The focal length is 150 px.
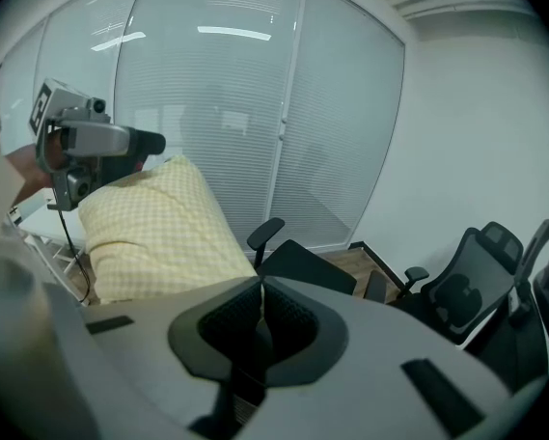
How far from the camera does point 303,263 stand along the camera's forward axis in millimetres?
835

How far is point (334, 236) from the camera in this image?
1523mm

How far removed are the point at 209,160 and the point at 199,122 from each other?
242 mm

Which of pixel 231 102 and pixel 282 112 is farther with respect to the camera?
pixel 282 112

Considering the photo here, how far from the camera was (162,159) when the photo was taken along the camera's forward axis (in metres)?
0.716

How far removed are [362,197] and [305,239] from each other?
2.325 feet

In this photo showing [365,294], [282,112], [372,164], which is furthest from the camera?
[372,164]

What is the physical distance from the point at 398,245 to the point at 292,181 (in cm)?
128.2

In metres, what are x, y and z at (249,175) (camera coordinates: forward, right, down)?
(0.933, -0.167, -0.300)

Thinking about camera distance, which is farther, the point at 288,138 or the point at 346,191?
the point at 346,191

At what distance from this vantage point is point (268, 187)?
3.340 feet

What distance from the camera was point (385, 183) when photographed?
123.4 centimetres

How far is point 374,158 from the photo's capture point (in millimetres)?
1110

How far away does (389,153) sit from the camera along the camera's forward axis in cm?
110.8

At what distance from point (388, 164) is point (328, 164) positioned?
27.85 inches

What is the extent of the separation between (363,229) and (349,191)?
1.965ft

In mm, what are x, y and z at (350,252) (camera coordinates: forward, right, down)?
(1650, 920, 398)

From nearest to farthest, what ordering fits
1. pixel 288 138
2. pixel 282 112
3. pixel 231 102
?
pixel 231 102
pixel 282 112
pixel 288 138

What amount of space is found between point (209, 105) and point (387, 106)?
139.5 cm

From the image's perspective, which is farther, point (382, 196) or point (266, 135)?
point (382, 196)

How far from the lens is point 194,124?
0.674 meters

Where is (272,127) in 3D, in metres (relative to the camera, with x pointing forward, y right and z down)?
(0.801, -0.008, -0.570)

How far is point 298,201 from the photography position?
3.770 feet
